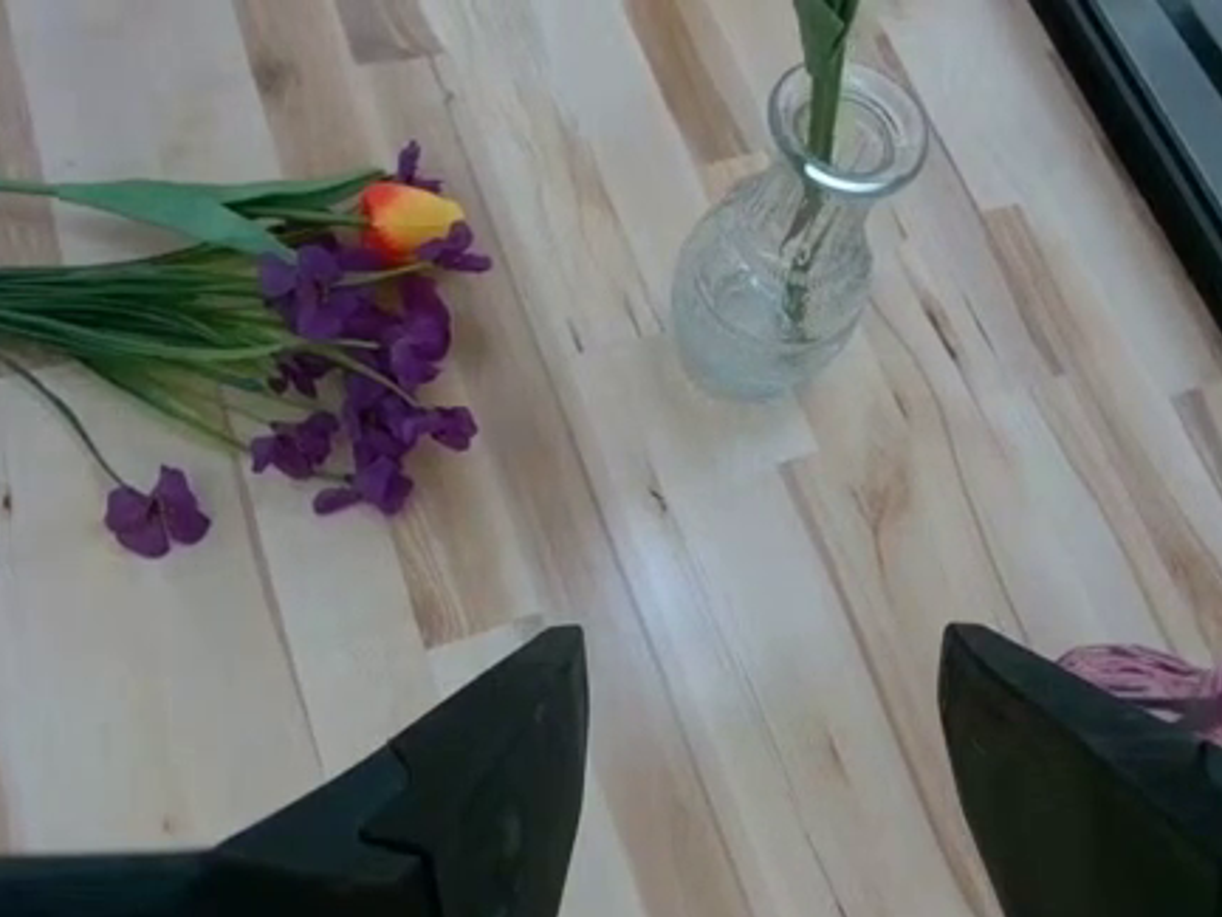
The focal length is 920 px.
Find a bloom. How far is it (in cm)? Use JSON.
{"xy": [156, 520], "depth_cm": 32.3}
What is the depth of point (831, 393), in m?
0.396
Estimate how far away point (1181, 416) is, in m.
0.427
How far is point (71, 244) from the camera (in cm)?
35.2
